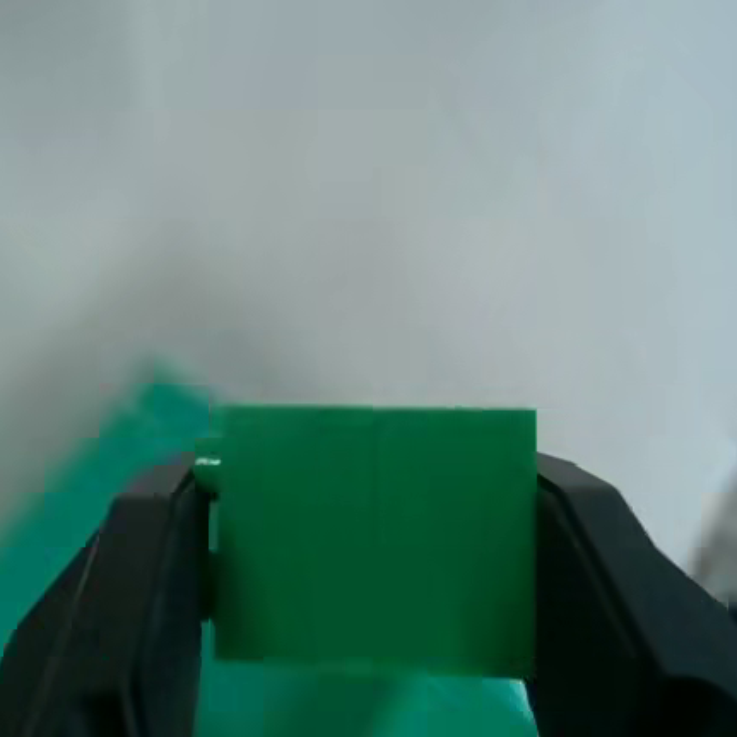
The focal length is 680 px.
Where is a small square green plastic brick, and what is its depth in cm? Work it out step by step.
Position in the image: (373, 534)
Opposite edges: (218, 538), (534, 544)
Size in pixels = √((534 − 218)² + (544 − 538)²) = 316 px
True size ≈ 3.8 cm
Distance = focal length × true size / size in pixels = 680 × 3.8 / 316 = 8.2 cm
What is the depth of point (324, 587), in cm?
8.3
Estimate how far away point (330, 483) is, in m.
0.084
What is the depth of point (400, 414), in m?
0.084
